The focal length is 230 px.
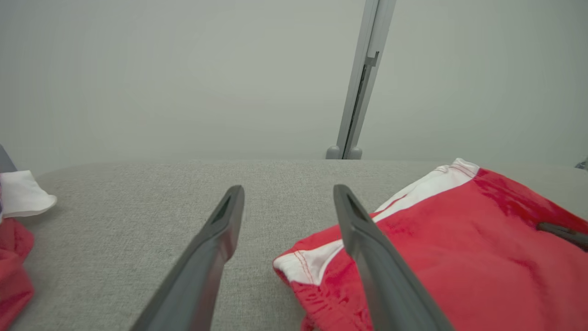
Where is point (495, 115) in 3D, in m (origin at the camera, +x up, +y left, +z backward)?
(0.192, -0.633, -0.688)

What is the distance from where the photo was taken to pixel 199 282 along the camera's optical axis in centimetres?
6.2

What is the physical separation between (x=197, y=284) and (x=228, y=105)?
0.60 metres

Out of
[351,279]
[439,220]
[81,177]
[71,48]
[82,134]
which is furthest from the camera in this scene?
[82,134]

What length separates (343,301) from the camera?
0.13 meters

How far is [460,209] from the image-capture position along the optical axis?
0.24 metres

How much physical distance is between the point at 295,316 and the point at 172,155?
25.15 inches

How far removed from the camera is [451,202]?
0.25m

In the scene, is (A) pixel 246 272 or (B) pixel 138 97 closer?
(A) pixel 246 272

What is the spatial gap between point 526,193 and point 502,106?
0.61 m

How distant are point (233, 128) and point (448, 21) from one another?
2.001ft

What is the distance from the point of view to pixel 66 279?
6.29 inches

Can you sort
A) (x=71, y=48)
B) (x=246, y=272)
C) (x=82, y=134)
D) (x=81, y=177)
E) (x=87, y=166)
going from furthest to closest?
(x=82, y=134), (x=71, y=48), (x=87, y=166), (x=81, y=177), (x=246, y=272)

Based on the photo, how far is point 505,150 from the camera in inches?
30.21

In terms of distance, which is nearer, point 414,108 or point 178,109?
point 178,109

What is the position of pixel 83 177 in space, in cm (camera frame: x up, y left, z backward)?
(-0.2, 27.3, -28.0)

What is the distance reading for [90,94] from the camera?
54.0 cm

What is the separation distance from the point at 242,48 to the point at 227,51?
0.120 ft

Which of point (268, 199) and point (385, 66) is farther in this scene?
point (385, 66)

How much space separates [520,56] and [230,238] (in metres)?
0.90

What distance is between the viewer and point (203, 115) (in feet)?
1.98

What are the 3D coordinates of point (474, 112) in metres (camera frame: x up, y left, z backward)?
(0.196, -0.551, -0.676)

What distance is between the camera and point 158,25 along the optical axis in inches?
18.90
